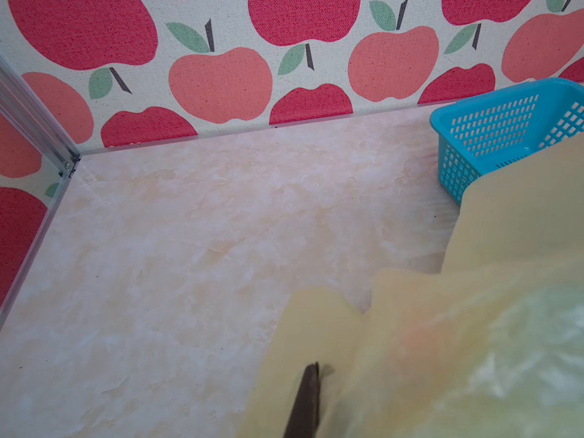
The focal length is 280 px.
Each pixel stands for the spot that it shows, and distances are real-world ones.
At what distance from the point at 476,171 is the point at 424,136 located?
210 mm

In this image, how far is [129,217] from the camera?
47.1 cm

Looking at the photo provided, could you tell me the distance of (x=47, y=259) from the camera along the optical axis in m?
0.441

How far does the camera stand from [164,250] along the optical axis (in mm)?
428

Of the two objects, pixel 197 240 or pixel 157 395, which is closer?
pixel 157 395

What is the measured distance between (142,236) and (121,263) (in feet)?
0.147

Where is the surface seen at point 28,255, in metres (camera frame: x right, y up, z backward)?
(-0.422, -0.055, -0.493)

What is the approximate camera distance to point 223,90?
1.811 ft

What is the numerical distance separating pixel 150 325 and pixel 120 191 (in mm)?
250

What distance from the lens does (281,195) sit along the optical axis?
1.529ft

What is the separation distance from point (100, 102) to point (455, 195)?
2.103ft

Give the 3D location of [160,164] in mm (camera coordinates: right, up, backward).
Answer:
(-239, 94, -540)

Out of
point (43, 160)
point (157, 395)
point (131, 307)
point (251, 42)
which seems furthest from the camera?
point (43, 160)

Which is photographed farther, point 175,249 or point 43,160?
point 43,160

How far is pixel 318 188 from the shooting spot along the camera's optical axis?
18.40 inches

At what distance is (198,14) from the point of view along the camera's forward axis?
0.460 meters

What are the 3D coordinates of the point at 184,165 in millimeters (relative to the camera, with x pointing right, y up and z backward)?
(-194, 92, -532)

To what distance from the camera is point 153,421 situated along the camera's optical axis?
30.3 centimetres

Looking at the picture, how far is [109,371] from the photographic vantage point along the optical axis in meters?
0.338

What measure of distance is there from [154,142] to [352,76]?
422 mm

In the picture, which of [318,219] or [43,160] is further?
[43,160]

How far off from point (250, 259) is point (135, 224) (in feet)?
0.652

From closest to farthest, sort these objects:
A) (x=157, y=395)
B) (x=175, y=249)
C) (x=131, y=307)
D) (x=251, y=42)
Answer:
(x=157, y=395)
(x=131, y=307)
(x=175, y=249)
(x=251, y=42)
